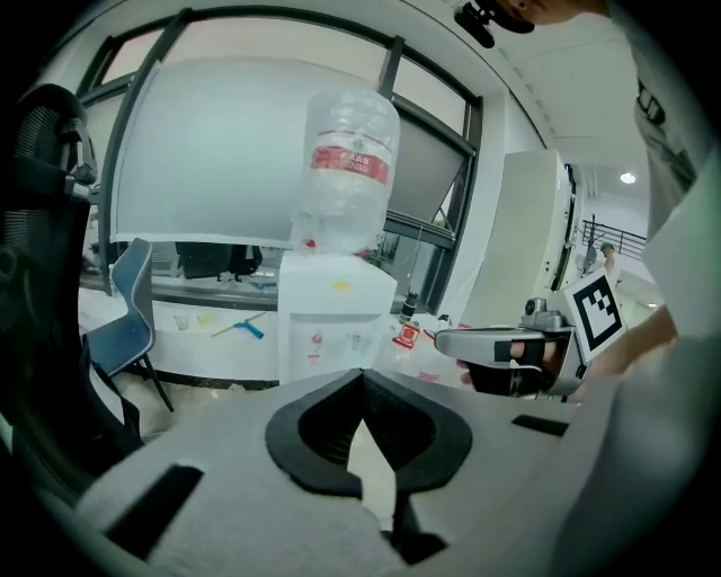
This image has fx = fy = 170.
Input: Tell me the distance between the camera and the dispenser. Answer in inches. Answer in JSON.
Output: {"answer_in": 18.0}
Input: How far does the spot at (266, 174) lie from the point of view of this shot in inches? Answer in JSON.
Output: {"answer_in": 30.0}
